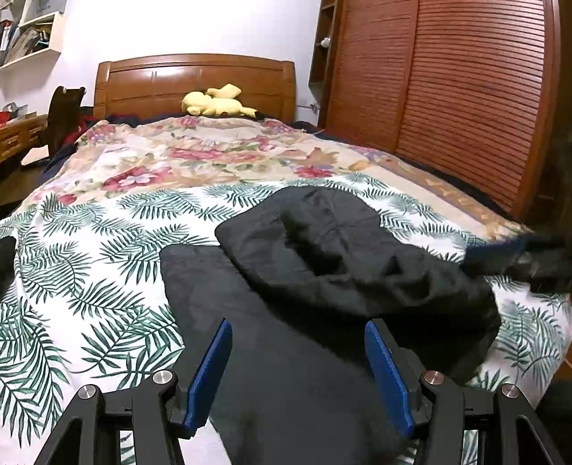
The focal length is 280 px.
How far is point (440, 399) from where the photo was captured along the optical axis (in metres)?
0.058

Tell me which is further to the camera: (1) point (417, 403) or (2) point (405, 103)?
(2) point (405, 103)

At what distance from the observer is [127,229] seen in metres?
0.429

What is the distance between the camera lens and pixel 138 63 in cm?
142.1

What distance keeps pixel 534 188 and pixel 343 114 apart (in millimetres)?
985

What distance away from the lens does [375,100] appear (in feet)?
3.625

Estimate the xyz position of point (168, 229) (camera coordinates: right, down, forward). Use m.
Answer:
(-0.195, -0.007, 0.438)

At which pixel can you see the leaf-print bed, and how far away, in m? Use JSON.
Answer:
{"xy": [90, 269], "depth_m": 0.319}

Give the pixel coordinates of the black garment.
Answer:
(300, 306)

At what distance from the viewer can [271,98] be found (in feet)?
5.662

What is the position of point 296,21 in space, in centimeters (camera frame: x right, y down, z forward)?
(4.6, -143.8, 152.6)

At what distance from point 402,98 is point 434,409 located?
114.5 cm

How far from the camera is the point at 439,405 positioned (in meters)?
0.057

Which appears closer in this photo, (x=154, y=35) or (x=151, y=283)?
(x=151, y=283)

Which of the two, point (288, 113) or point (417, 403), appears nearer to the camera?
point (417, 403)

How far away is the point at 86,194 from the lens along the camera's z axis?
563 mm

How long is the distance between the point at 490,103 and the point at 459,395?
92.1 cm

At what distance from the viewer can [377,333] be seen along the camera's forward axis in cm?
10.0

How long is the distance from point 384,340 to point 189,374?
2.73 inches
